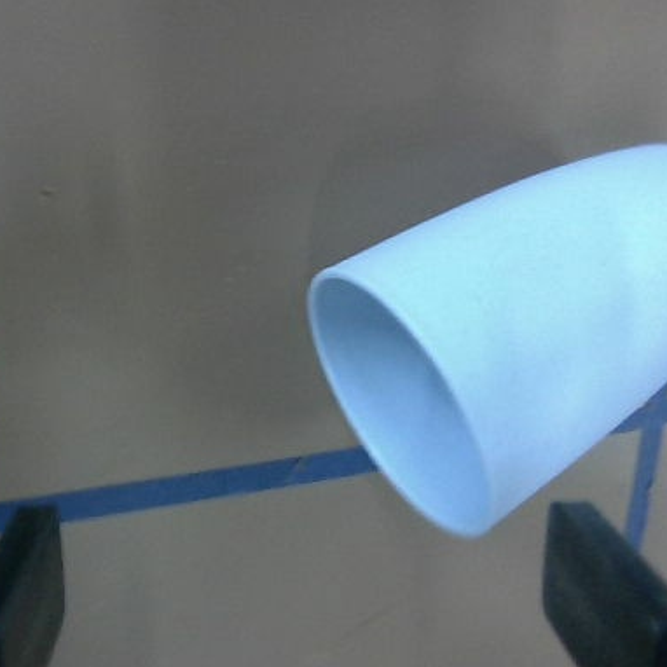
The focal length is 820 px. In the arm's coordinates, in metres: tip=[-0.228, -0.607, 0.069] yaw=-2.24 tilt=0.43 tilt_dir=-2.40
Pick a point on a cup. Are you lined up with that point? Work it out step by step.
Cup: pixel (491, 341)
Spot straight below the gripper: (170, 396)
Gap right in the image ≈ 0.051 m
Gap up in the image ≈ 0.029 m
Image right, in the arm's axes = (cos(yaw), sin(yaw)) = (cos(-2.24), sin(-2.24)) = (-0.620, -0.784)
Image up, in the arm's axes = (-sin(yaw), cos(yaw)) = (0.784, -0.620)
Move = gap right × image right + gap up × image up = 0.051 × (-0.620, -0.784) + 0.029 × (0.784, -0.620) = (-0.009, -0.058) m
New position = tip + move = (-0.228, -0.607) + (-0.009, -0.058) = (-0.237, -0.665) m
Length of the move = √((-0.009)² + (-0.058)²) = 0.059 m
Lined up (within 0.02 m)? 0.059 ≥ 0.02, so no
